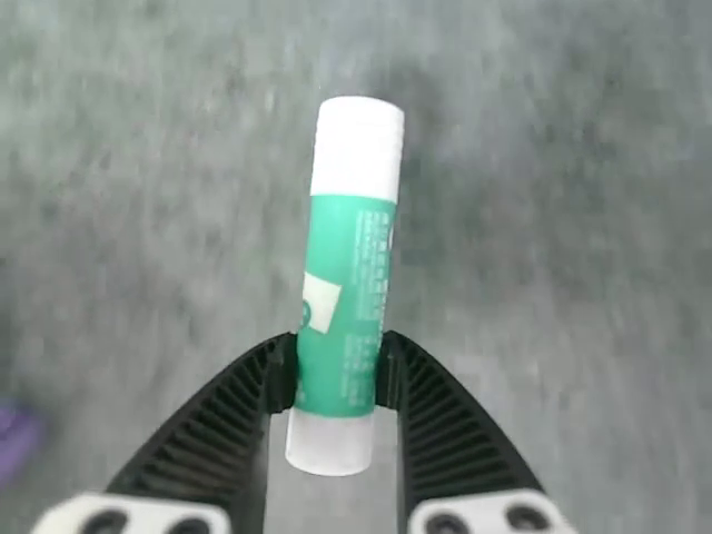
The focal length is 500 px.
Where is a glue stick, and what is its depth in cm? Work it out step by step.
Pixel: (350, 279)
Edges: (327, 474), (362, 97)
Size in the image = √((362 - 327)² + (474 - 97)²) = 379 px
Physical size ≈ 9.0 cm
Depth = focal length · physical size / size in the image = 500 · 9.0 / 379 = 11.9 cm
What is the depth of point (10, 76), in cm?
14.4
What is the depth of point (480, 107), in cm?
14.4
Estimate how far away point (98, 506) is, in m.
0.071
